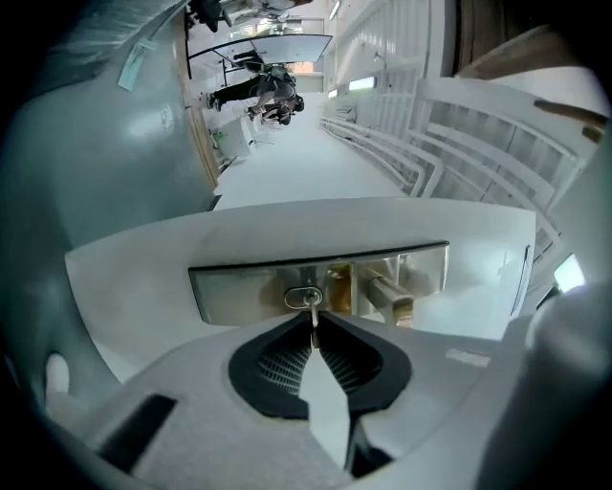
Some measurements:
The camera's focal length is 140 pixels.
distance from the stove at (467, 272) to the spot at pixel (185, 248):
can't see any stove
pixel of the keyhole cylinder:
(303, 298)
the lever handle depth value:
10.9 centimetres
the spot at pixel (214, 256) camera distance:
11.3 centimetres
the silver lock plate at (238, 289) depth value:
12.5 centimetres
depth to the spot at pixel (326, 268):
12.7 centimetres
